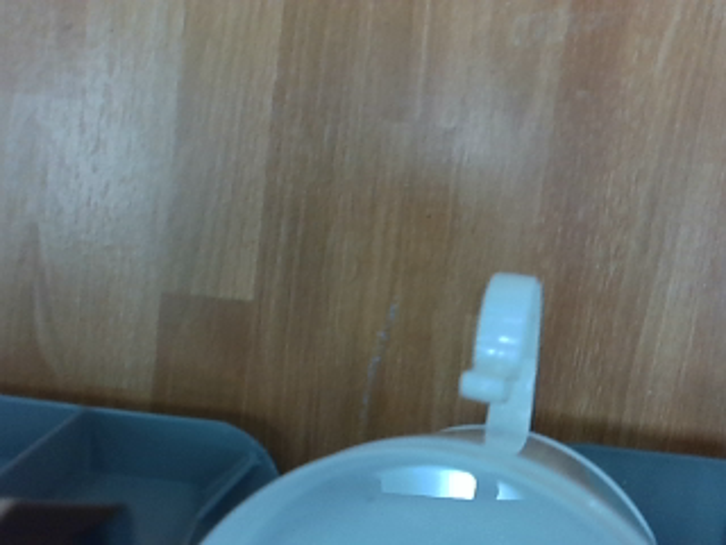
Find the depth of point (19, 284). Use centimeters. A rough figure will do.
21 cm
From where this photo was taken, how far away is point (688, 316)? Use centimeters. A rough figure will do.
21 cm
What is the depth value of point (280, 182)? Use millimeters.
204 mm
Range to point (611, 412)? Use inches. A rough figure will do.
8 in
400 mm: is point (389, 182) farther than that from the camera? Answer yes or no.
no
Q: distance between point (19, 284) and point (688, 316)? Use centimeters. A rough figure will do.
20 cm
